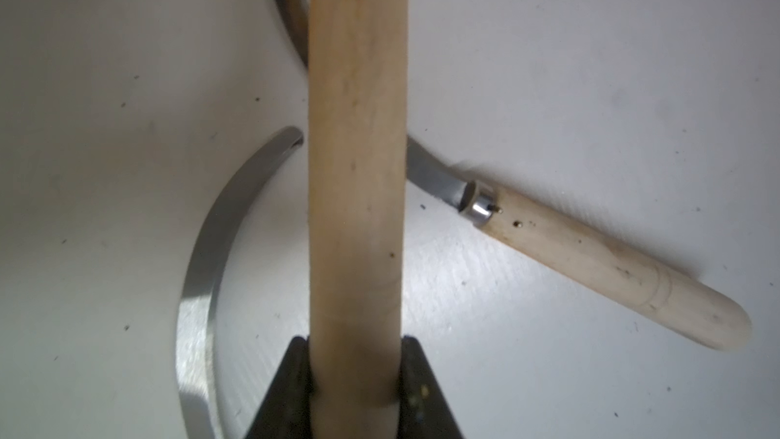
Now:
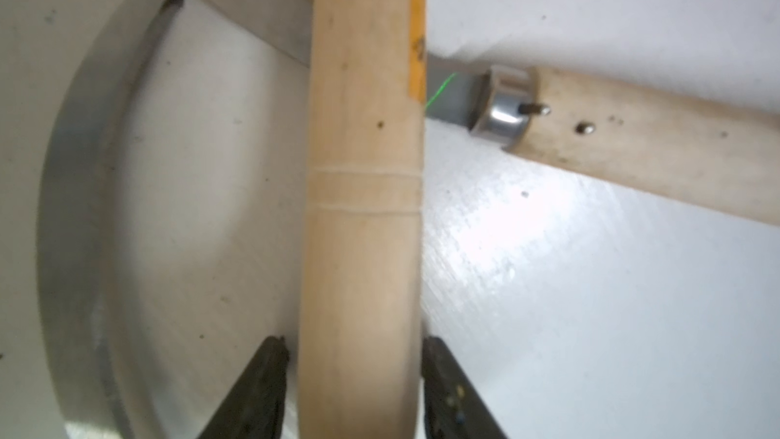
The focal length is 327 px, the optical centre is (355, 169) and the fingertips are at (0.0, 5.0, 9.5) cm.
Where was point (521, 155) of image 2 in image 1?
[484, 231]
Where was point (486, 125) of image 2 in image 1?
[469, 211]
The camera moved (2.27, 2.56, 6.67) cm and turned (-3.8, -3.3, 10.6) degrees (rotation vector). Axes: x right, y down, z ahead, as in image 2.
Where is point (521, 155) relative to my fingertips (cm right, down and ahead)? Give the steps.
Same point in image 1: (484, 231)
Lens distortion: small, but non-square pixels can throw off triangulation
Estimated depth ≈ 7.7 cm
Right of the camera = (x − centre x) × depth / focal length = (521 − 355) × 7.7 / 327 = 3.9 cm
Down from the camera = (y − centre y) × depth / focal length = (155 − 169) × 7.7 / 327 = -0.3 cm
From the fingertips = (right, down, depth) − fingertips = (3.9, -0.3, 7.7) − (0.0, 5.0, 9.5) = (3.9, -5.3, -1.8) cm
Between the fingers? no
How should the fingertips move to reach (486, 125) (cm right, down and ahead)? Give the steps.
Same point in image 1: (469, 211)
Lens distortion: small, but non-square pixels can throw off triangulation
Estimated depth ≈ 7.6 cm
Right of the camera = (x − centre x) × depth / focal length = (486 − 355) × 7.6 / 327 = 3.0 cm
Down from the camera = (y − centre y) × depth / focal length = (125 − 169) × 7.6 / 327 = -1.0 cm
From the fingertips = (right, down, depth) − fingertips = (3.0, -1.0, 7.6) − (0.0, 5.0, 9.5) = (3.0, -6.0, -1.9) cm
Between the fingers? no
